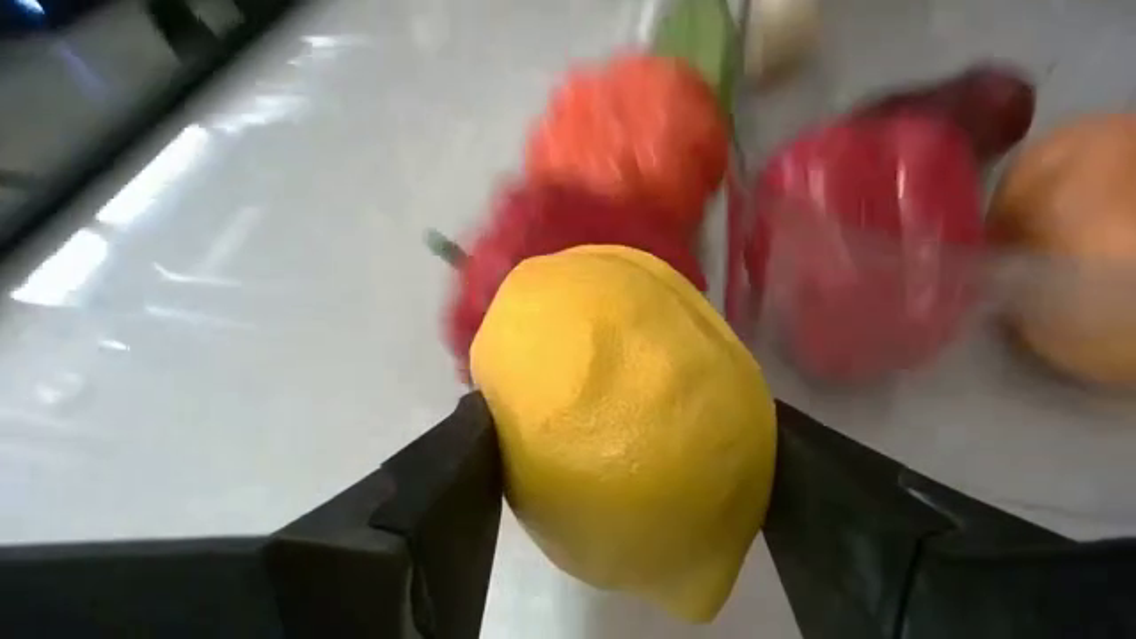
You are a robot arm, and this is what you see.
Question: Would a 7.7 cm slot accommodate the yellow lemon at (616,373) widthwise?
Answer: yes

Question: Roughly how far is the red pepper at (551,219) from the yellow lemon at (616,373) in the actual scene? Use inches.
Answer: Around 3.2 in.

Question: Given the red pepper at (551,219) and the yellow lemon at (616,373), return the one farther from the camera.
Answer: The red pepper is farther.

